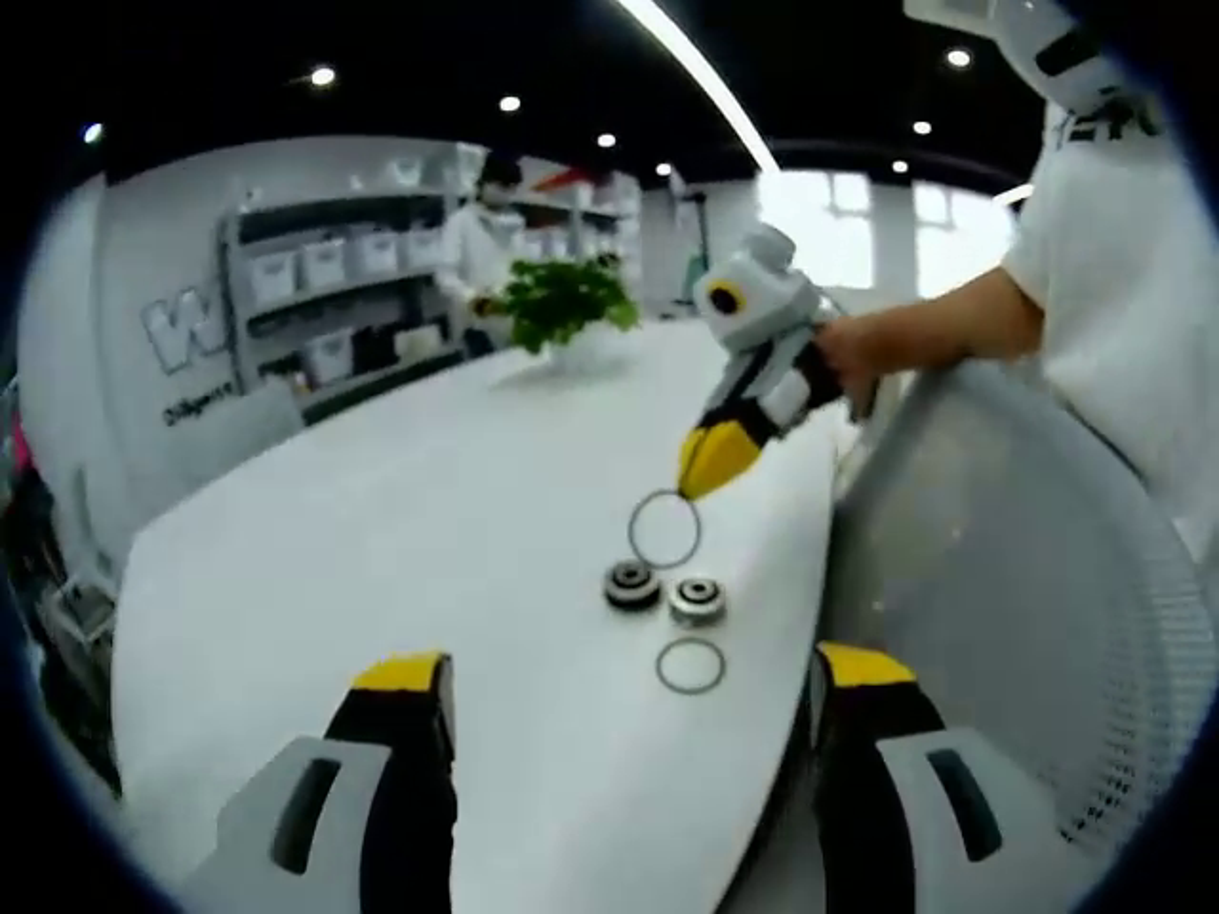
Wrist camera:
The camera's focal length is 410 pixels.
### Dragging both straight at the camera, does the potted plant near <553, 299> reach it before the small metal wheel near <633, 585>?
No.

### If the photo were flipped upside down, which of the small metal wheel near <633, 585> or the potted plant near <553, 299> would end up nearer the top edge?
The small metal wheel.

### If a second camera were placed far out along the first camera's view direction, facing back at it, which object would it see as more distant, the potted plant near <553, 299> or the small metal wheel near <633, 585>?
The small metal wheel.

